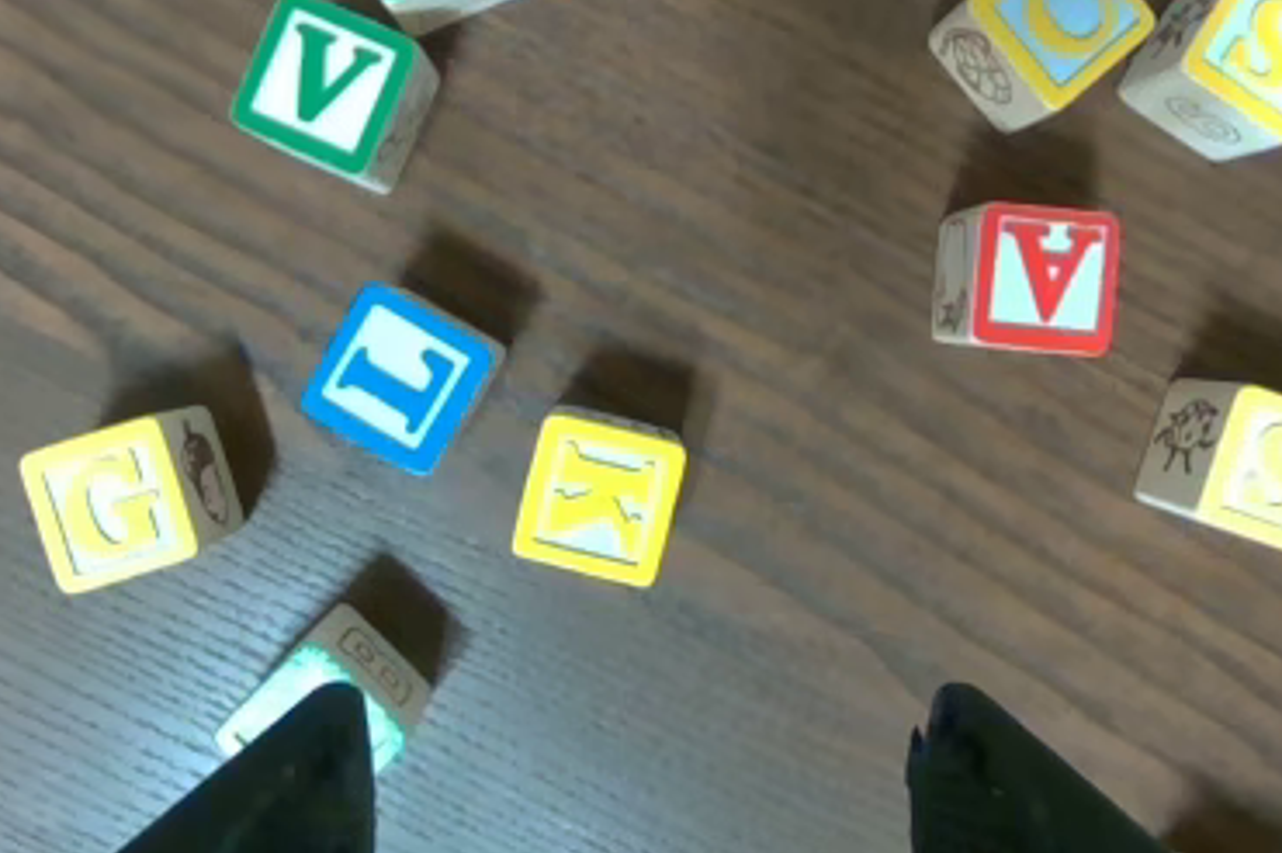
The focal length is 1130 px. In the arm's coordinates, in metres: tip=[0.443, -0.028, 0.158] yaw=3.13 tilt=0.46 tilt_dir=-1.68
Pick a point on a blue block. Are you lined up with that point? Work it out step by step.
Blue block: pixel (407, 365)
Spot straight below the gripper: (597, 521)
Error right in the image ≈ -0.038 m
Error up in the image ≈ 0.031 m
Image right, in the arm's axes = (cos(yaw), sin(yaw)) = (cos(3.13), sin(3.13)) = (-1.000, 0.012)
Image up, in the arm's axes = (-sin(yaw), cos(yaw)) = (-0.012, -1.000)
Move = error right × image right + error up × image up = -0.038 × (-1.000, 0.012) + 0.031 × (-0.012, -1.000) = (0.038, -0.031) m
Target = tip + move = (0.443, -0.028) + (0.038, -0.031) = (0.481, -0.059) m
Length of the move = √(0.038² + (-0.031)²) = 0.049 m
Lined up (within 0.02 m)? 0.049 ≥ 0.02, so no
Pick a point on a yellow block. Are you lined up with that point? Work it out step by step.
Yellow block: pixel (608, 469)
Spot straight below the gripper: (597, 521)
Error right in the image ≈ 0.002 m
Error up in the image ≈ 0.010 m
Image right, in the arm's axes = (cos(yaw), sin(yaw)) = (cos(3.13), sin(3.13)) = (-1.000, 0.012)
Image up, in the arm's axes = (-sin(yaw), cos(yaw)) = (-0.012, -1.000)
Move = error right × image right + error up × image up = 0.002 × (-1.000, 0.012) + 0.010 × (-0.012, -1.000) = (-0.002, -0.010) m
Target = tip + move = (0.443, -0.028) + (-0.002, -0.010) = (0.441, -0.038) m
Length of the move = √((-0.002)² + (-0.010)²) = 0.010 m
Lined up (within 0.02 m)? 0.010 < 0.02, so yes
